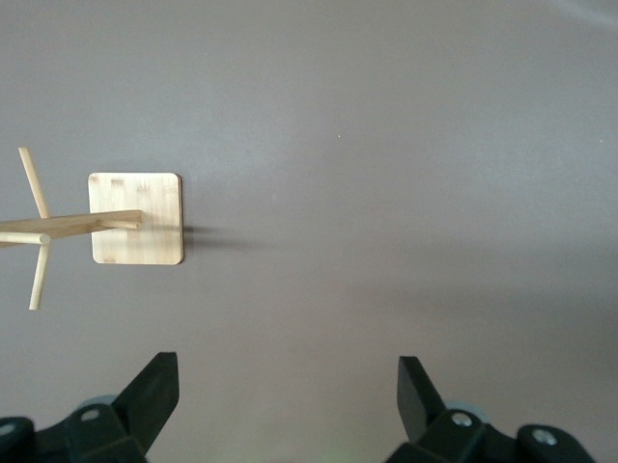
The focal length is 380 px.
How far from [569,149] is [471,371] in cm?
41.3

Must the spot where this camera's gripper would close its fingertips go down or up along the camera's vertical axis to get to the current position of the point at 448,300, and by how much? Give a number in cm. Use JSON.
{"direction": "down", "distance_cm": 5.1}

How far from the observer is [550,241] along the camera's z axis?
0.633 metres

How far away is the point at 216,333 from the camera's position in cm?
67.5

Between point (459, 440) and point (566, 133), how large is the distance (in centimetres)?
67.8

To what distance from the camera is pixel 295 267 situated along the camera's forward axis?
2.150 feet

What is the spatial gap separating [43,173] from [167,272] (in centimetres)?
27.7

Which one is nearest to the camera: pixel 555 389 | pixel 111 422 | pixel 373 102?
pixel 111 422

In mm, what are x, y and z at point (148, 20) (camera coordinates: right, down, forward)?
(-272, -357, 616)

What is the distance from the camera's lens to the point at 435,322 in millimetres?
657

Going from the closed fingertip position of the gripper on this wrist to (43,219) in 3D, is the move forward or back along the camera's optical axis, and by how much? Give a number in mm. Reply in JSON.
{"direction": "forward", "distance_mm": 261}

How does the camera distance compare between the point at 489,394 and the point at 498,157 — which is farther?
the point at 489,394

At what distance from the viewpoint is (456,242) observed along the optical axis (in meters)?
0.639

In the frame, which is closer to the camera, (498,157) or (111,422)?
(111,422)

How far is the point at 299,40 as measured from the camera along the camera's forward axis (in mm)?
610

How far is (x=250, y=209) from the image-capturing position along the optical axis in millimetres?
647

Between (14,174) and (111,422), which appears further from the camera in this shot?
(14,174)

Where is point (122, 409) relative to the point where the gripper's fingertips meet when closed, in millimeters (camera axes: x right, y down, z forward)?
(-48, -9, -50)

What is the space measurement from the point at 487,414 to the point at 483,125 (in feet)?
1.674

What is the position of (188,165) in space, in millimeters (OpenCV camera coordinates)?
(-212, -121, 642)

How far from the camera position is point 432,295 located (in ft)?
2.137

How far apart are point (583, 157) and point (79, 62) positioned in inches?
33.83

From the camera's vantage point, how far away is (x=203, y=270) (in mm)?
663

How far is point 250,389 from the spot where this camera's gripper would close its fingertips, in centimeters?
57.5

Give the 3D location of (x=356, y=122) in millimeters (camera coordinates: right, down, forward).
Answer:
(75, -188, 622)

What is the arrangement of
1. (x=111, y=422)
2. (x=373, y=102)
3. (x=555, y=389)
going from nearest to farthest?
(x=111, y=422)
(x=373, y=102)
(x=555, y=389)

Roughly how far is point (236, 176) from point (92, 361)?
17.32 inches
